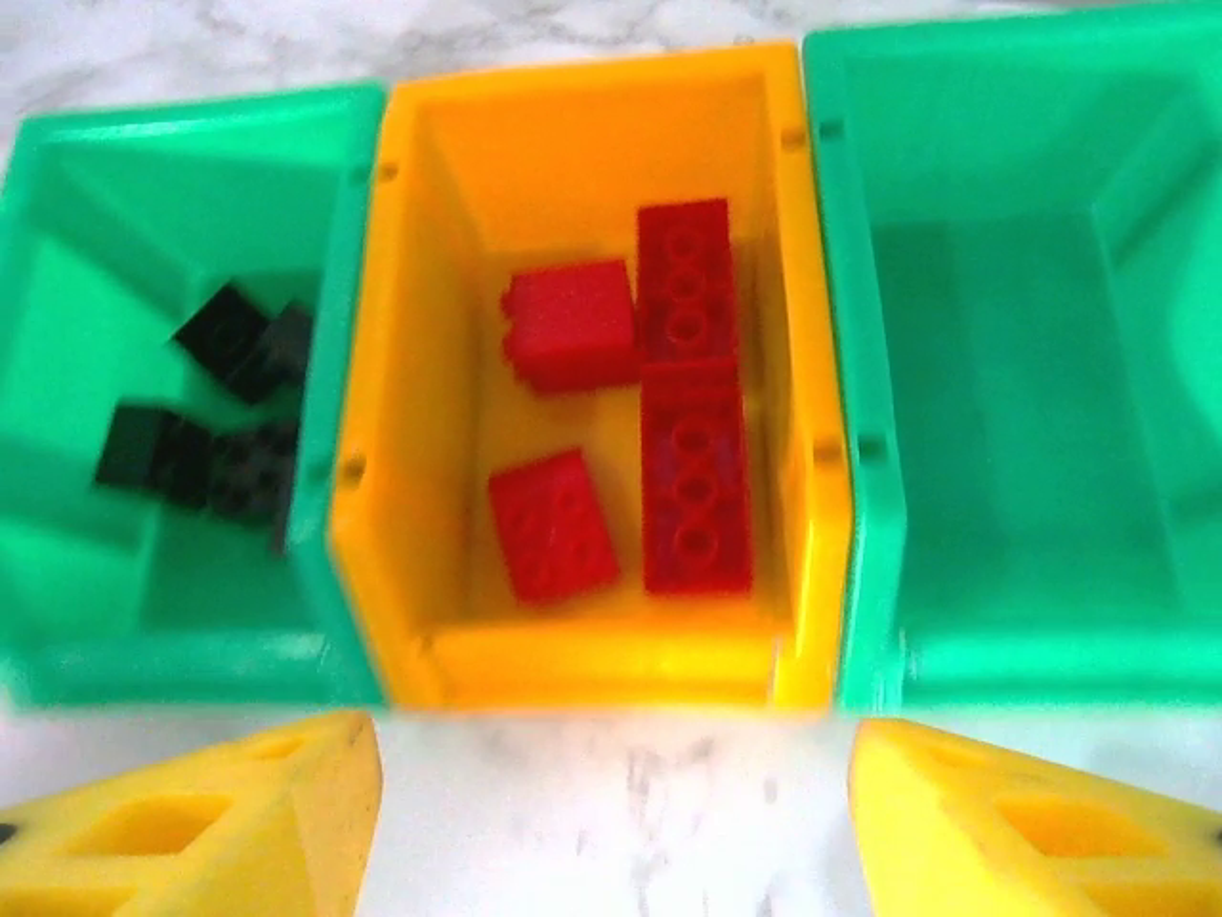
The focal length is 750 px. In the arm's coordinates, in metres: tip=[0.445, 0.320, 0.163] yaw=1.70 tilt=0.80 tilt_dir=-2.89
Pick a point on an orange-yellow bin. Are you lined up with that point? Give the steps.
Orange-yellow bin: pixel (594, 658)
Spot straight below the gripper: (675, 752)
Gap right in the picture: about -0.018 m
Gap up in the picture: about 0.023 m
Picture right, in the arm's axes = (cos(yaw), sin(yaw)) = (cos(1.70), sin(1.70)) = (-0.129, 0.992)
Picture up, in the arm's axes = (-sin(yaw), cos(yaw)) = (-0.992, -0.129)
Move = gap right * picture right + gap up * picture up = -0.018 * (-0.129, 0.992) + 0.023 * (-0.992, -0.129) = (-0.020, -0.021) m
New position = tip + move = (0.445, 0.320) + (-0.020, -0.021) = (0.425, 0.299) m
Distance to move = sqrt((-0.020)^2 + (-0.021)^2) = 0.029 m
Lined up (within 0.02 m)? 0.029 >= 0.02, so no
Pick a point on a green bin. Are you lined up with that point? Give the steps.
Green bin: pixel (1012, 650)
Spot straight below the gripper: (675, 752)
Gap right in the picture: about 0.086 m
Gap up in the picture: about 0.023 m
Picture right, in the arm's axes = (cos(yaw), sin(yaw)) = (cos(1.70), sin(1.70)) = (-0.129, 0.992)
Picture up, in the arm's axes = (-sin(yaw), cos(yaw)) = (-0.992, -0.129)
Move = gap right * picture right + gap up * picture up = 0.086 * (-0.129, 0.992) + 0.023 * (-0.992, -0.129) = (-0.034, 0.082) m
New position = tip + move = (0.445, 0.320) + (-0.034, 0.082) = (0.411, 0.402) m
Distance to move = sqrt((-0.034)^2 + 0.082^2) = 0.089 m
Lined up (within 0.02 m)? 0.089 >= 0.02, so no
